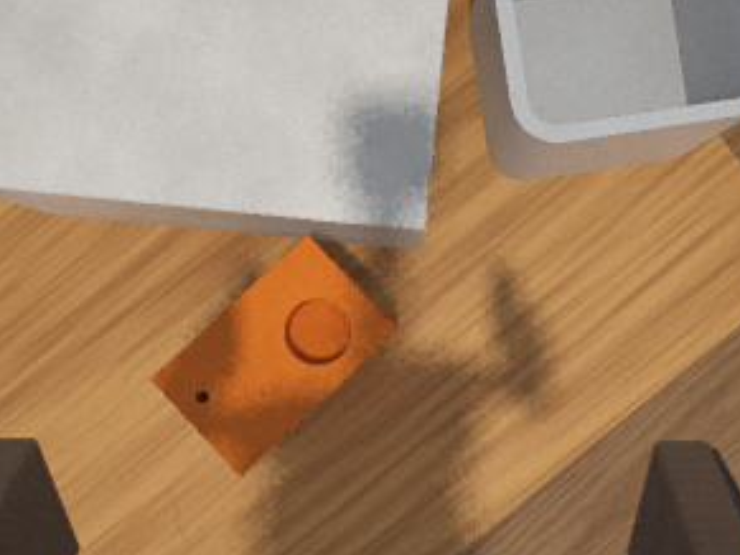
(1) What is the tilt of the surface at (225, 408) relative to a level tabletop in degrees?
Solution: 0°.
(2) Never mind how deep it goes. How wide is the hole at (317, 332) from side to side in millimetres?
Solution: 25 millimeters.
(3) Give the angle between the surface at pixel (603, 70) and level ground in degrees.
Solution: 0°.
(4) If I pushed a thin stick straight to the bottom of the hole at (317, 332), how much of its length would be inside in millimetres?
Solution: 15 millimeters.
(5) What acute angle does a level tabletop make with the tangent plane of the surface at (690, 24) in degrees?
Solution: 90°.
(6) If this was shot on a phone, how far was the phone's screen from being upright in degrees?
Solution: 86°.
